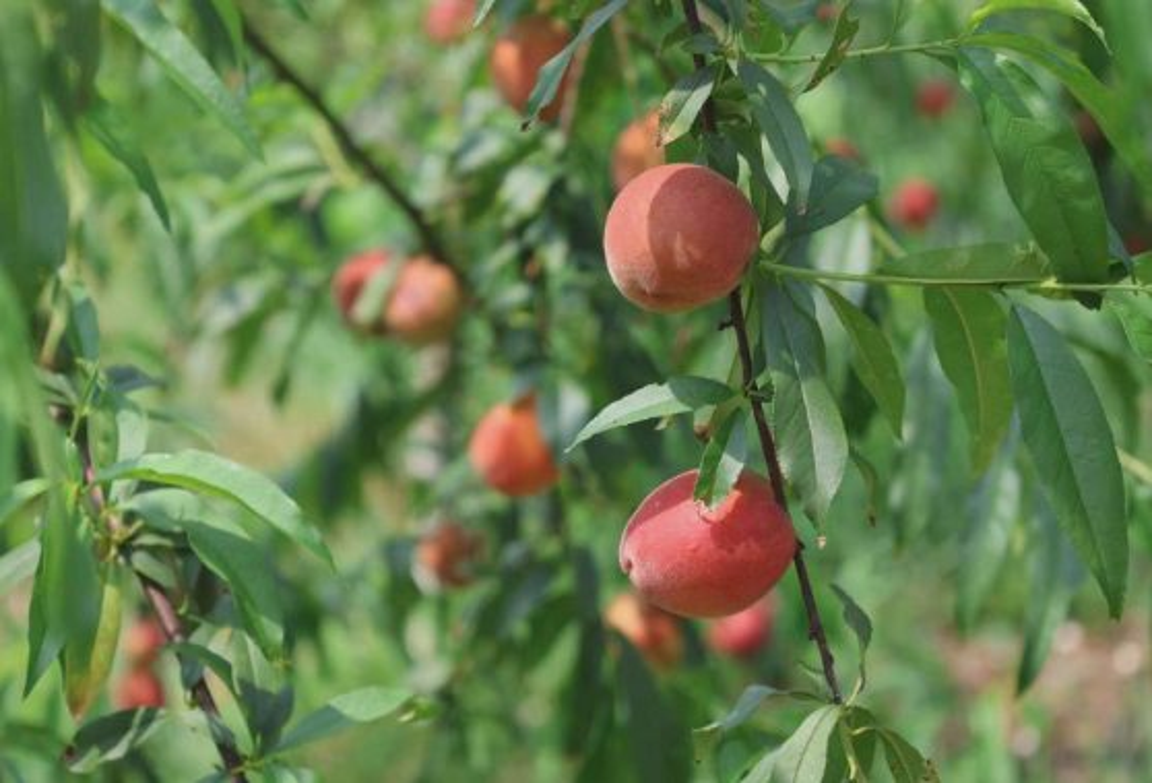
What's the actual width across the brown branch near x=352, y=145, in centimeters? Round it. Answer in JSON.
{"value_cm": 1}

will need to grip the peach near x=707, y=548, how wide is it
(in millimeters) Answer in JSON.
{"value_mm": 73}

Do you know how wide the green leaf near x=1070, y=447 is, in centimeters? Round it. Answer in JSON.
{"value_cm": 3}

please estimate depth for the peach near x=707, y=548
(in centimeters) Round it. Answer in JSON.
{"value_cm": 86}

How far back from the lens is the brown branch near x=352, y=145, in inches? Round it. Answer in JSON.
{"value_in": 59}

